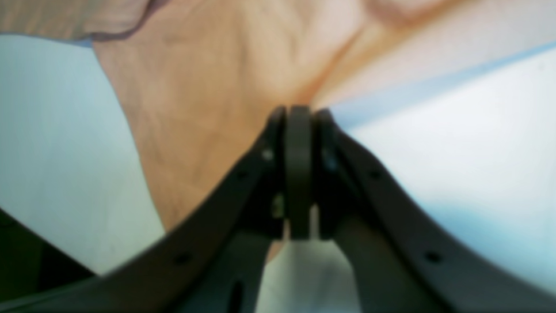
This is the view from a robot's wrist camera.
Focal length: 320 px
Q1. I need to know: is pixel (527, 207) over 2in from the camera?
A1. yes

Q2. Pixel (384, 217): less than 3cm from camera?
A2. no

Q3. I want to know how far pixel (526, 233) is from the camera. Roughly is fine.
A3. about 9cm

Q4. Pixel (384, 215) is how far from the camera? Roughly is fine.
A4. about 7cm

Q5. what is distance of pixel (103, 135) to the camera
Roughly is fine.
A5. about 20cm

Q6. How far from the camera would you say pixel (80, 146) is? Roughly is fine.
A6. about 21cm

